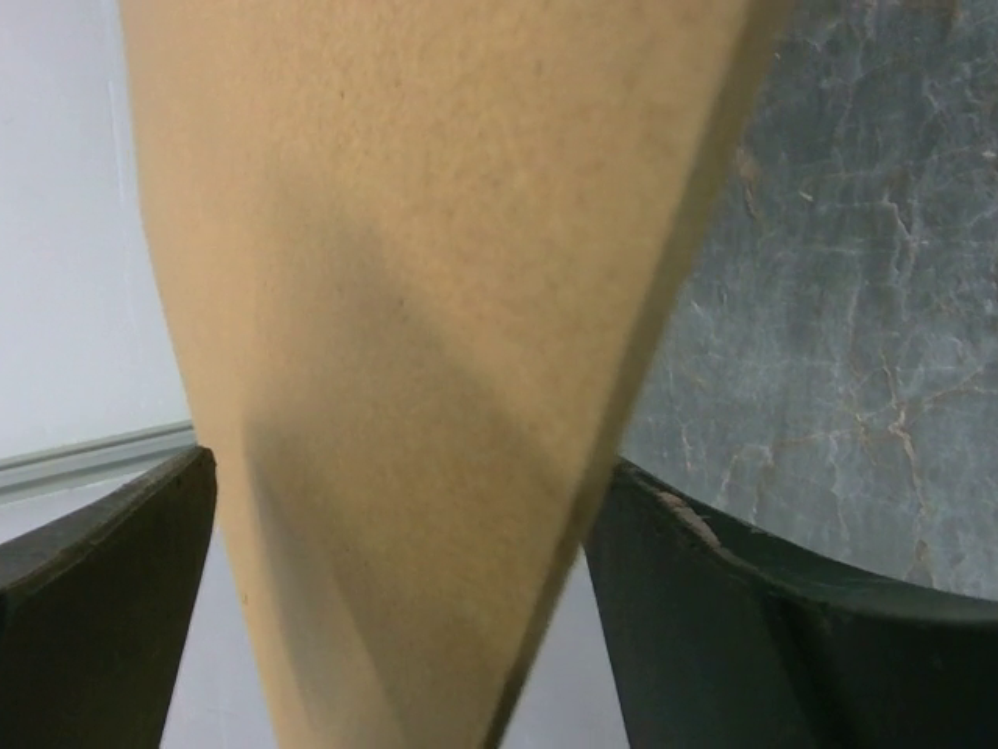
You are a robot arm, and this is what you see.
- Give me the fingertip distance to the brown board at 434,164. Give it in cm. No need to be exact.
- 8 centimetres
